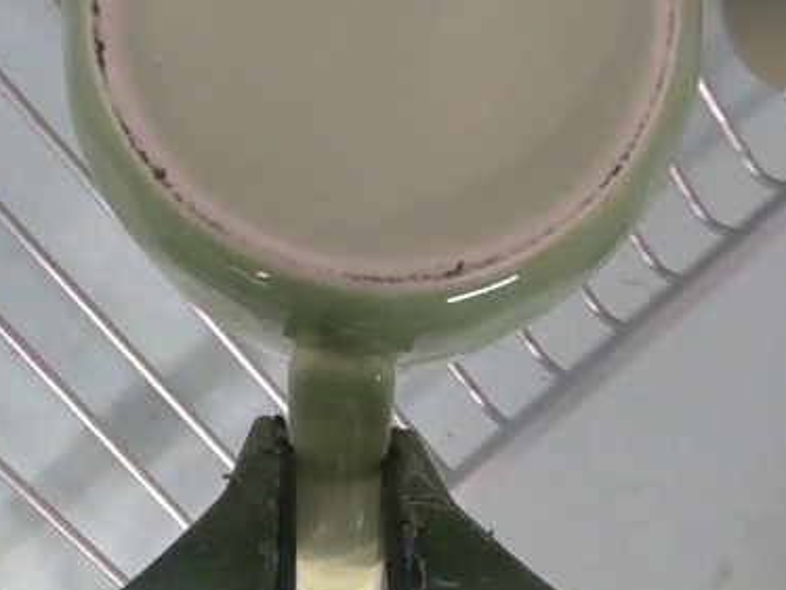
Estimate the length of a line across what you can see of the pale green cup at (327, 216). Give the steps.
Real span ≈ 6.5 cm
Endpoints: (114, 216), (639, 216)
Span in pixels = 639 - 114 = 525 px
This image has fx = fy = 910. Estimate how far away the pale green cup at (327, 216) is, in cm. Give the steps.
Depth = focal length * real span / span in pixels = 910 * 6.5 / 525 = 11.3 cm
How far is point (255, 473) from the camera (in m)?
0.111
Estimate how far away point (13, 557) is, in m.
0.305
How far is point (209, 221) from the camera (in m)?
0.105
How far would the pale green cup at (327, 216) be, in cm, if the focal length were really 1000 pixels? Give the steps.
Depth = focal length * real span / span in pixels = 1000 * 6.5 / 525 = 12.4 cm
